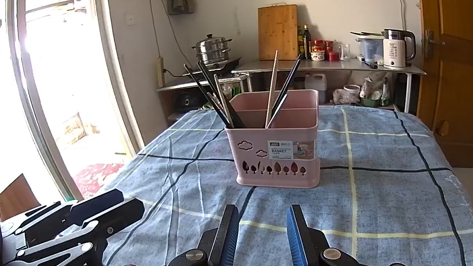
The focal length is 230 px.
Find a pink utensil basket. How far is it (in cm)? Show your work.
Pixel: (277, 156)
Edge pixels: (228, 141), (316, 138)
Apparent size = √((316 - 228)² + (141 - 138)²) = 88 px
Real size ≈ 14.0 cm
Distance = focal length × real size / apparent size = 230 × 14.0 / 88 = 36.6 cm
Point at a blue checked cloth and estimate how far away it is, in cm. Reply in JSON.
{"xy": [401, 206], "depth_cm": 28.8}
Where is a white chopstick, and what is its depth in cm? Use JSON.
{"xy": [267, 122], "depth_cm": 33.8}
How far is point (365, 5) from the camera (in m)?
1.24
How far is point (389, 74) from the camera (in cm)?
135.2
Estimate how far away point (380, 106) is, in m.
1.46
